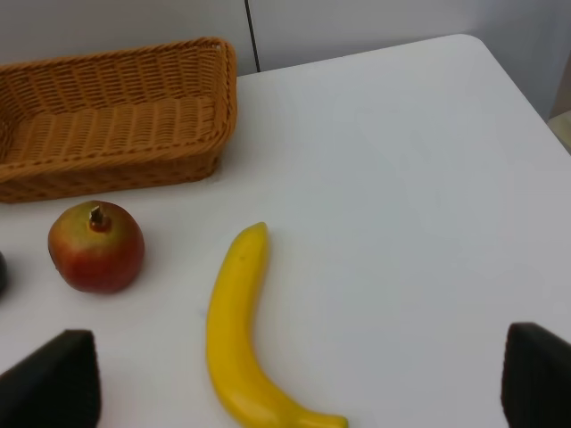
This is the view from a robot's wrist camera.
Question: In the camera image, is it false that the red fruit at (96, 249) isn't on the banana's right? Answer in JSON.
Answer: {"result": "no"}

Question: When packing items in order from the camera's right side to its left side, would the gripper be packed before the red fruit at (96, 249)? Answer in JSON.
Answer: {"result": "yes"}

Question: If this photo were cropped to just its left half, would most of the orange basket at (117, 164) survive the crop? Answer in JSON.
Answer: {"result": "yes"}

